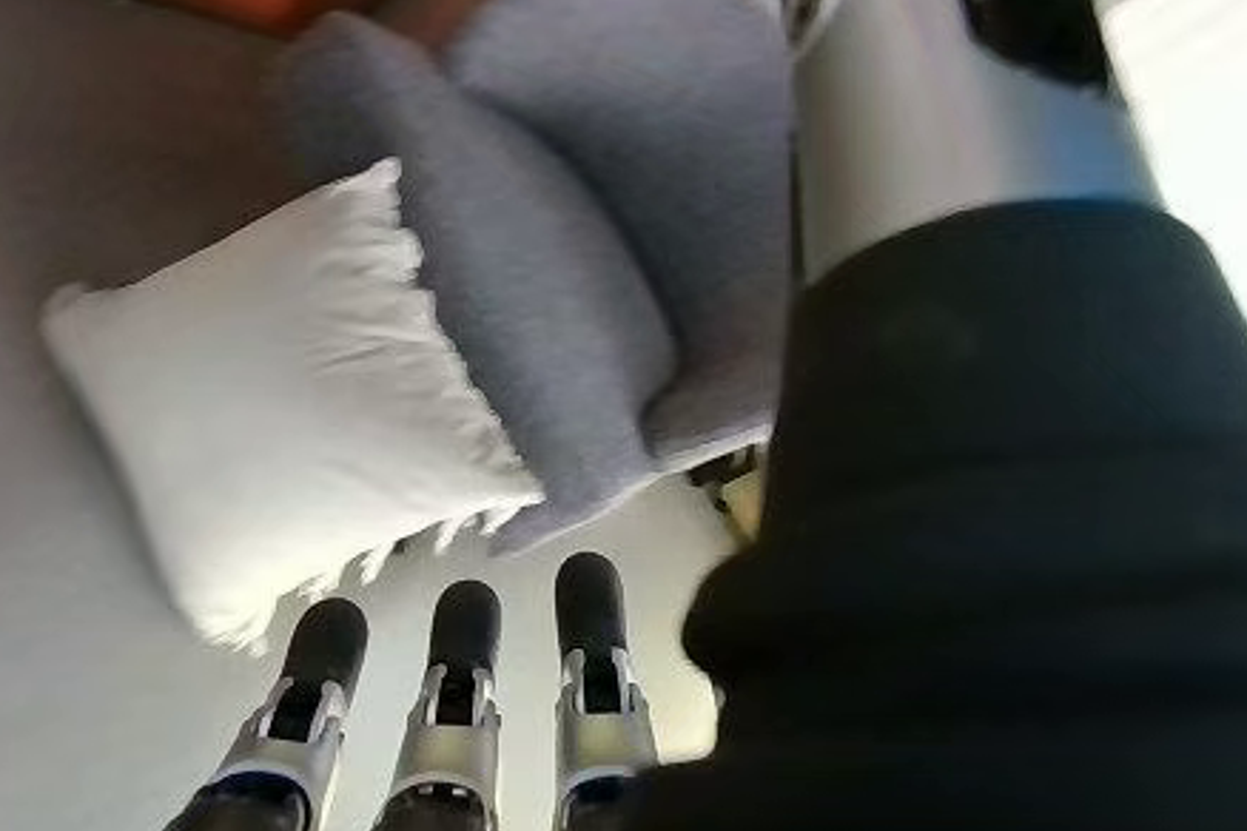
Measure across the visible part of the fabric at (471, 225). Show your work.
True size ~ 60.8 cm
Opposite edges: (361, 19), (618, 499)
Size in pixels = sqrt((618 - 361)**2 + (499 - 19)**2) = 544 px
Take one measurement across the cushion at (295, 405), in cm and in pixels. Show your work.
True size ~ 33.7 cm
Opposite edges: (127, 479), (445, 341)
Size in pixels = sqrt((445 - 127)**2 + (479 - 341)**2) = 347 px
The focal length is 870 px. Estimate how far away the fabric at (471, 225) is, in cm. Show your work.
Distance = focal length * true size / size in pixels = 870 * 60.8 / 544 = 97.2 cm
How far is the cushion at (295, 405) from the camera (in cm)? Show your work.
Distance = focal length * true size / size in pixels = 870 * 33.7 / 347 = 84.5 cm
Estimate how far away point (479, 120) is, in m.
1.109
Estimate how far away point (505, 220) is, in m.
1.008
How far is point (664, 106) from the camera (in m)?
1.346
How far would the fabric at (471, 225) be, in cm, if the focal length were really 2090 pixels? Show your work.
Distance = focal length * true size / size in pixels = 2090 * 60.8 / 544 = 233.6 cm
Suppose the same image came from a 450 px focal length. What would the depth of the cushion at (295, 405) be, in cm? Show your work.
Distance = focal length * true size / size in pixels = 450 * 33.7 / 347 = 43.7 cm
